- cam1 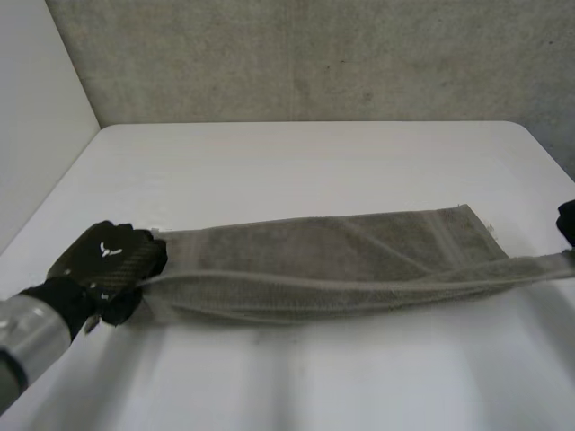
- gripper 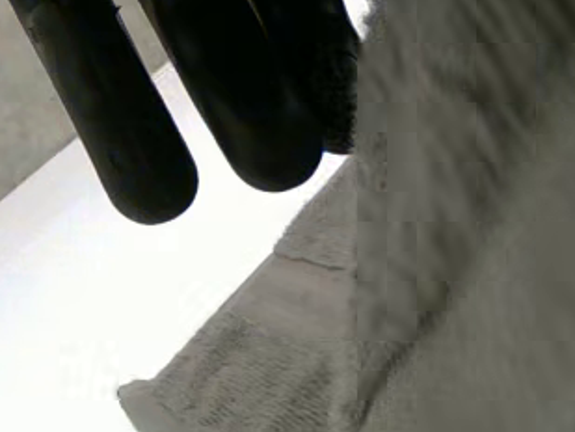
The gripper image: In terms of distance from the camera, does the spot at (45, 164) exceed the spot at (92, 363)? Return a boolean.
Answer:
true
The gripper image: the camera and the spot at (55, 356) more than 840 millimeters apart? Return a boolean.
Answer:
false
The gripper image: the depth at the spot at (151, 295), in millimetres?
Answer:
429 millimeters
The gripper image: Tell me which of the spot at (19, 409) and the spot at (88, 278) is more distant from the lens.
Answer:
the spot at (88, 278)
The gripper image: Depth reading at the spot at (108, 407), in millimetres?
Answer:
368 millimeters
